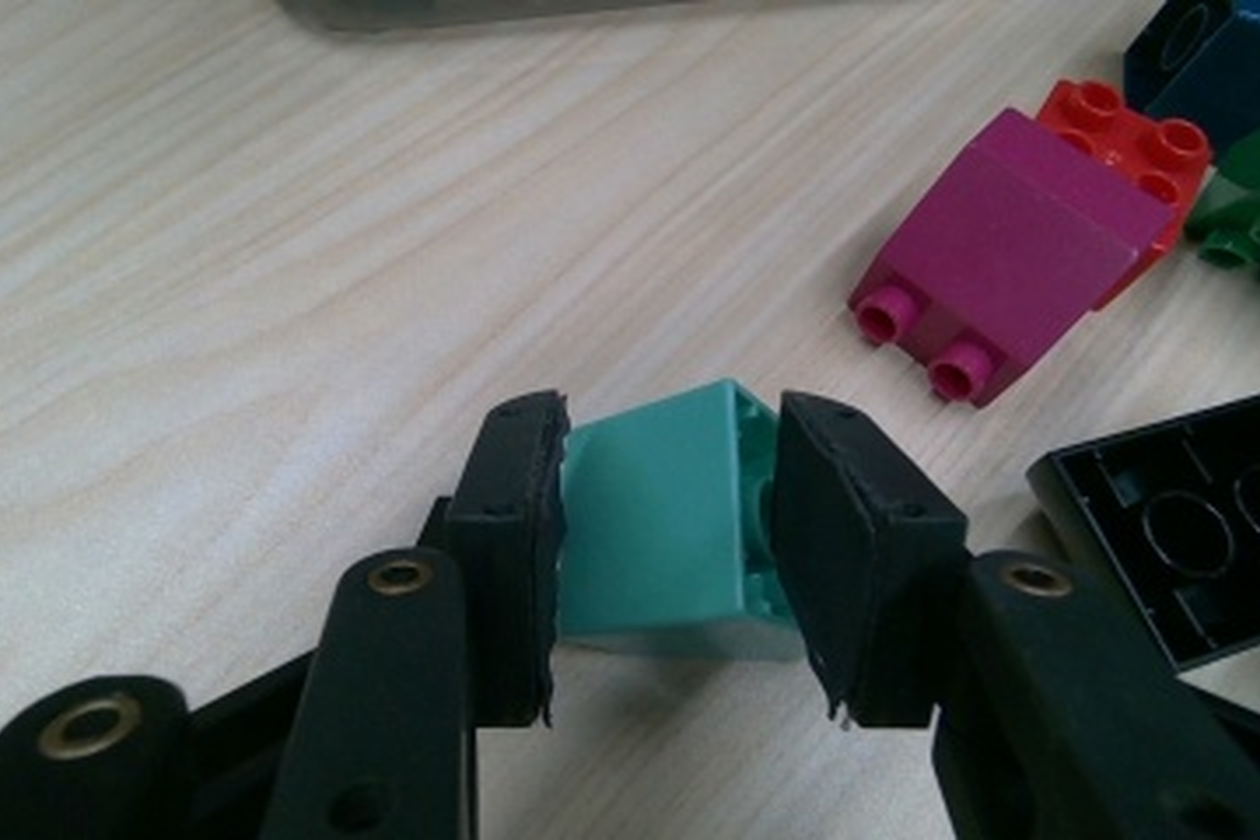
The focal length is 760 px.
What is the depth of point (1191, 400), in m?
0.142
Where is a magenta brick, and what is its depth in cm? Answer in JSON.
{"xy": [1030, 229], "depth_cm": 12.2}
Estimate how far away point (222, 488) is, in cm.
12.3
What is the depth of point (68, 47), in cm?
16.3
